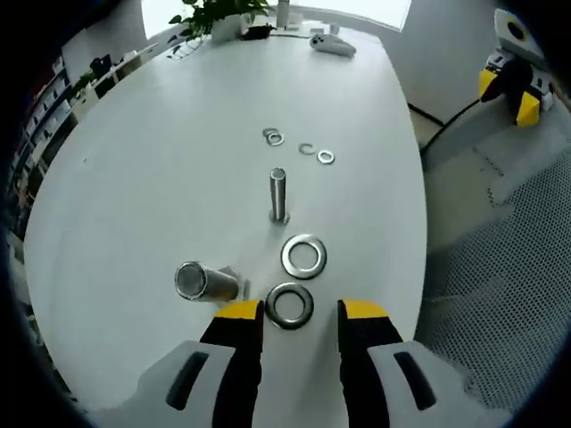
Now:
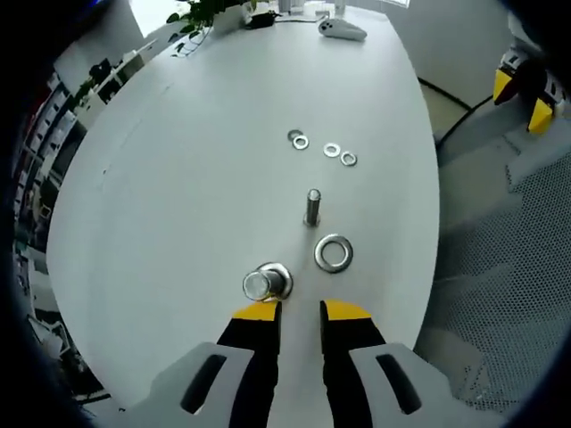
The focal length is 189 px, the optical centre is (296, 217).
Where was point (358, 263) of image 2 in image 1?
[332, 270]
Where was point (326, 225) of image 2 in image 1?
[296, 223]
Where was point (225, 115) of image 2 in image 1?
[204, 112]
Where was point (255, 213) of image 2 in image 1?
[218, 207]
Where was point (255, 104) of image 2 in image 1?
[236, 103]
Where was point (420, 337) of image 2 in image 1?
hidden
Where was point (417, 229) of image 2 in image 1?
[403, 234]
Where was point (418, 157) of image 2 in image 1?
[402, 161]
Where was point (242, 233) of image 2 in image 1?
[201, 228]
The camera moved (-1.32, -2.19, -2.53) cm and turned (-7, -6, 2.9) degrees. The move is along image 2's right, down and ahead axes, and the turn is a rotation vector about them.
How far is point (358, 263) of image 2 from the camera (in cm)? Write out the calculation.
Same point in image 1: (332, 270)
Lens distortion: small
Corrected for the turn = (332, 270) rotated by (7, 6, -2.9) degrees = (354, 244)
Shift in y = 244 − 263 = -19 px
Pixels from centre = 244 − 217 = 27 px
Depth = (focal length × move down − pixels from centre × move ahead) ÷ shift = (189 × (-2.19) − 27 × (-2.53)) ÷ (-19) = (-413.91 − (-68.31)) ÷ (-19) = -345.6 ÷ (-19) = 18.2 cm
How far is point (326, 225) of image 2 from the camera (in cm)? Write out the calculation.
Same point in image 1: (296, 223)
Lens distortion: small
Corrected for the turn = (296, 223) rotated by (7, 6, -2.9) degrees = (316, 199)
Shift in y = 199 − 225 = -26 px
Pixels from centre = 199 − 217 = -18 px
Depth = (focal length × move down − pixels from centre × move ahead) ÷ shift = (189 × (-2.19) − (-18) × (-2.53)) ÷ (-26) = (-413.91 − 45.54) ÷ (-26) = -459.45 ÷ (-26) = 17.7 cm
